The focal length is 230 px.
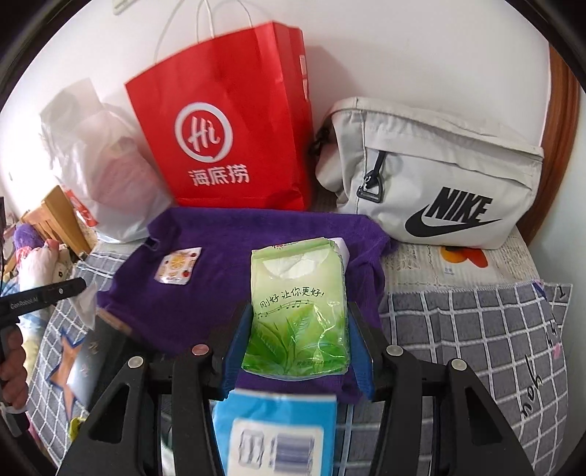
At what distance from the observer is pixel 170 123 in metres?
0.23

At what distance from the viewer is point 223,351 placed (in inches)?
2.84

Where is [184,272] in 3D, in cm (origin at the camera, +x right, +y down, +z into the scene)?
(-15.6, 3.2, 28.4)

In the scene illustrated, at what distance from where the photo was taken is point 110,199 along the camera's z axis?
263 millimetres

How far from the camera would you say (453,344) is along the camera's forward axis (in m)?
0.18

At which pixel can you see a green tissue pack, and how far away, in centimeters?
[299, 311], 10.7 centimeters

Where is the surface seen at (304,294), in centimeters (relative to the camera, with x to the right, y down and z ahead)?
(0.4, 2.2, 10.9)

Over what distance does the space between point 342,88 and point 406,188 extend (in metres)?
0.18

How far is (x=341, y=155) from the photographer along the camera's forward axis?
0.826ft

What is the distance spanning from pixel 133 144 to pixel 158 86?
194mm

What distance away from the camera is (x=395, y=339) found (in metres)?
0.20

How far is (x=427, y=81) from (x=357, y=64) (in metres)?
0.11

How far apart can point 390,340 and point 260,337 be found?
0.16 m

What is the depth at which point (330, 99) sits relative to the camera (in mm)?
286

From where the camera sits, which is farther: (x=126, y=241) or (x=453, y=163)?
(x=126, y=241)

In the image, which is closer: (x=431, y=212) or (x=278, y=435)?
(x=278, y=435)

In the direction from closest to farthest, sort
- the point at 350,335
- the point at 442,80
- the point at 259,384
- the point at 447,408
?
the point at 447,408, the point at 350,335, the point at 259,384, the point at 442,80

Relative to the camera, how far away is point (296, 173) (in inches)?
10.52
